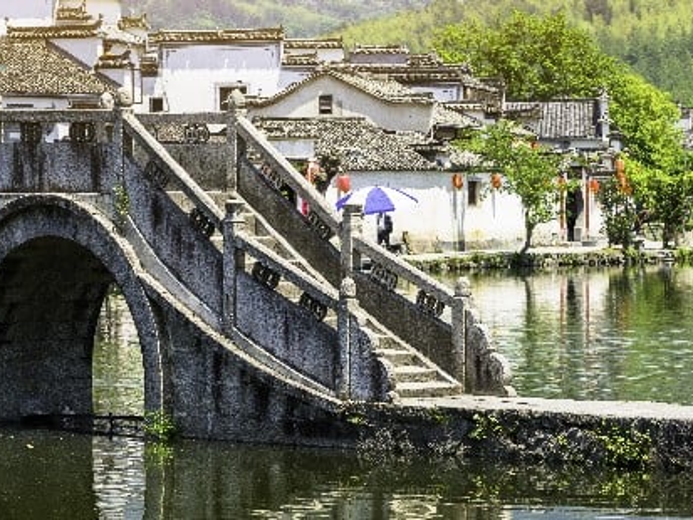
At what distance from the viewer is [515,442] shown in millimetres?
29778

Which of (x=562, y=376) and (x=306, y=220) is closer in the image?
(x=306, y=220)

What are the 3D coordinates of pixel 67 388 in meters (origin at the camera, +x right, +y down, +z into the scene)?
(-3.84, 1.77, 36.26)

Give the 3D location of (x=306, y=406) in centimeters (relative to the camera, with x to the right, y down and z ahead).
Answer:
(-48, 174, 3119)

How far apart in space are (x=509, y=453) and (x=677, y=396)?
1101 cm

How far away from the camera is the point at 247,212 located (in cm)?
3291

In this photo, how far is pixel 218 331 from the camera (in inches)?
1256

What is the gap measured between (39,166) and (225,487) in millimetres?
5825

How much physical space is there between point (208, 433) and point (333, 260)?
2652 mm

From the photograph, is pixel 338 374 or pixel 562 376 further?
pixel 562 376

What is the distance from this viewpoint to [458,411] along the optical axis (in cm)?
3015

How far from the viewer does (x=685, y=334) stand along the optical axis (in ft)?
174

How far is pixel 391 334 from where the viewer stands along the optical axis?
1247 inches

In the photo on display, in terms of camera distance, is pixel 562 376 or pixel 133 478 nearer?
pixel 133 478

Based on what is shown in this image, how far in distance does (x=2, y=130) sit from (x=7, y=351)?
308cm

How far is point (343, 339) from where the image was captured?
3059 cm

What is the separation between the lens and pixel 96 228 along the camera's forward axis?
1301 inches

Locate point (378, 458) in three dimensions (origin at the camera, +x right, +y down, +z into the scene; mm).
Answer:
(370, 2309, 30562)

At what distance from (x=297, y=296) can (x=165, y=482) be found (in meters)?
2.78

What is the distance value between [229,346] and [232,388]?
0.60 meters

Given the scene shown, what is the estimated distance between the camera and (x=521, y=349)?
49338 mm
